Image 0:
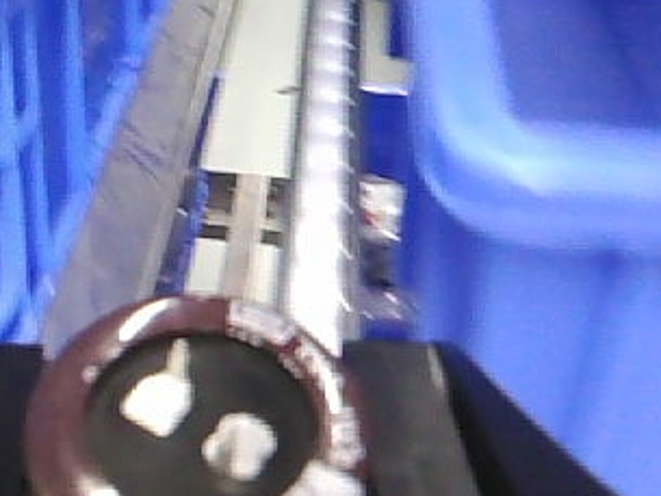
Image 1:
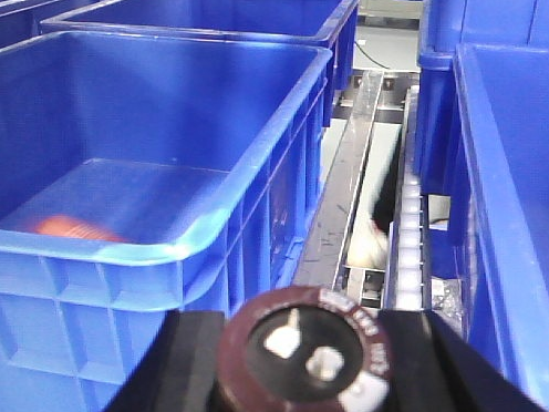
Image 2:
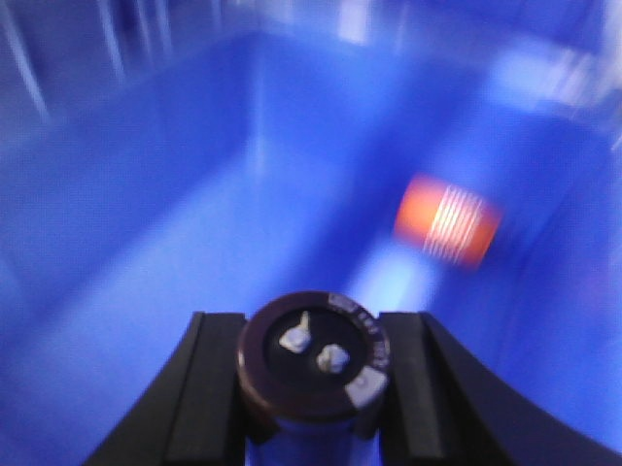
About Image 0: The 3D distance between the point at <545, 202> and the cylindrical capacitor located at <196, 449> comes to 0.154 m.
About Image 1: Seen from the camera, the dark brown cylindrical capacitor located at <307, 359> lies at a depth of 0.086 m.
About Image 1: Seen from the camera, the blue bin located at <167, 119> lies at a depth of 0.651 m.
